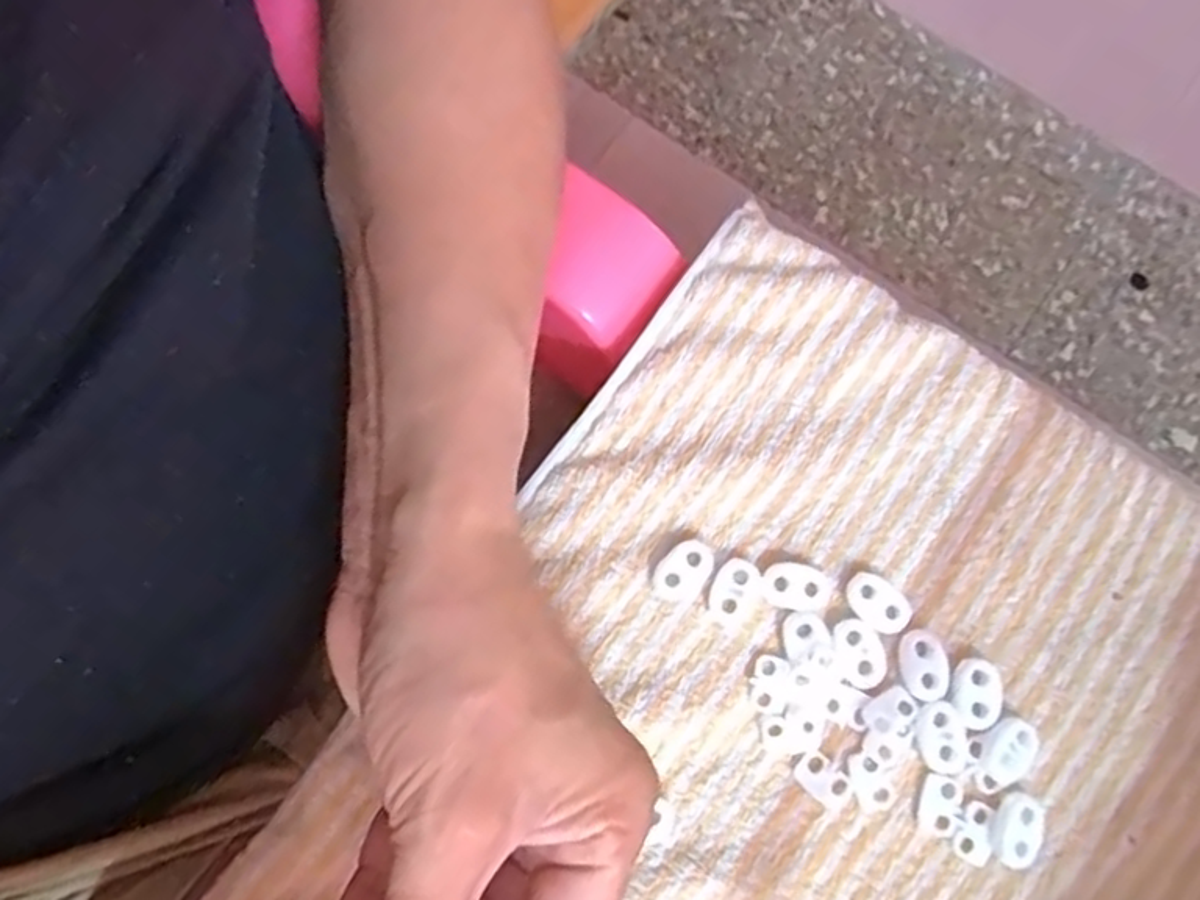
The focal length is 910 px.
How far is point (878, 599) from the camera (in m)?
0.302
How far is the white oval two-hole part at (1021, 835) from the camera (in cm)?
29.0
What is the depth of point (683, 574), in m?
0.305
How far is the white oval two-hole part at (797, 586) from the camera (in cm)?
30.5
